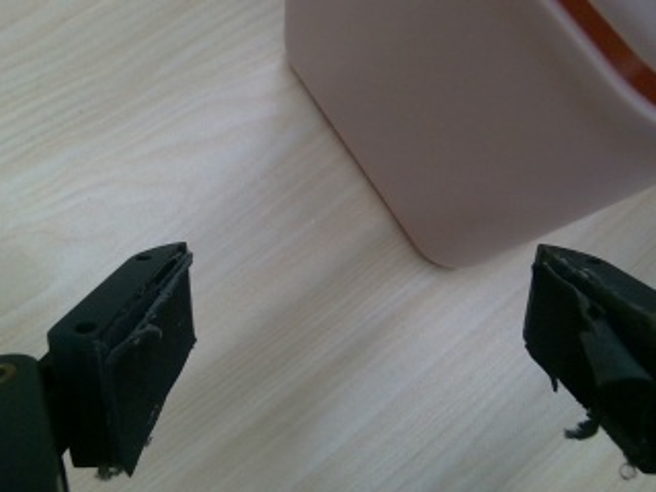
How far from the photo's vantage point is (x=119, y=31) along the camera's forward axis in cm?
21.7

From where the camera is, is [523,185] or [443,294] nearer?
[523,185]

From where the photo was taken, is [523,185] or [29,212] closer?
[523,185]

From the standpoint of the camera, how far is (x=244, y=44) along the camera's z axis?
0.736ft

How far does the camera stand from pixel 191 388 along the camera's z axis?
0.577 feet

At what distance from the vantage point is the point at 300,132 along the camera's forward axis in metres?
0.214

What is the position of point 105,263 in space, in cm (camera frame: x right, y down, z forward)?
(-9.4, 0.7, 18.5)

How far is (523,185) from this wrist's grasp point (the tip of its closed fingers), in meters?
0.059

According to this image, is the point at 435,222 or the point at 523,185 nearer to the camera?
the point at 523,185

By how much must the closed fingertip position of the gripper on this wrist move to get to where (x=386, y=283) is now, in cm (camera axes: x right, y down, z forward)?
(1.9, 0.9, 8.5)

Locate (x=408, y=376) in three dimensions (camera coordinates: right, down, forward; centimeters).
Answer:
(3.4, 5.5, 18.9)

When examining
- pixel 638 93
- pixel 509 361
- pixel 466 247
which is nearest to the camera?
pixel 638 93

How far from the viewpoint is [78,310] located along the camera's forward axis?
0.071m

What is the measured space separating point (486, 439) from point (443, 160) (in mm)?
117

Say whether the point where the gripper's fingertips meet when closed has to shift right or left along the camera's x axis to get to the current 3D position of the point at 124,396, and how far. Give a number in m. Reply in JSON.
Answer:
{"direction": "left", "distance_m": 0.040}

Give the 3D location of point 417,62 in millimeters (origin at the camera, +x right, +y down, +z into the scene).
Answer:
(28, -58, 141)

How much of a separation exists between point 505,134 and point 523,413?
126mm

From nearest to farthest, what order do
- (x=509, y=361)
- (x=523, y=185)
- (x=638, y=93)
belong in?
(x=638, y=93) → (x=523, y=185) → (x=509, y=361)

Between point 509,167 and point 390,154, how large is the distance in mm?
59

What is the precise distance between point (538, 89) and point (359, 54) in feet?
0.245

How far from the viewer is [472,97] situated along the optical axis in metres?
0.129

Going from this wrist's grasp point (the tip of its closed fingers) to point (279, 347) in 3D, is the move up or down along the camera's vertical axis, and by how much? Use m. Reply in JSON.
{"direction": "down", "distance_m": 0.035}

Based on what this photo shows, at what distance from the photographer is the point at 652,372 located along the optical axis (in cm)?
6.8

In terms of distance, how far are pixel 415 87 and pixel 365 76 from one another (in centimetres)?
2.7

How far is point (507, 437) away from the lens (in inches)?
7.35

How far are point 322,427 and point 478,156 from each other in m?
0.119

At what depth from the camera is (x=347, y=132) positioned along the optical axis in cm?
20.2
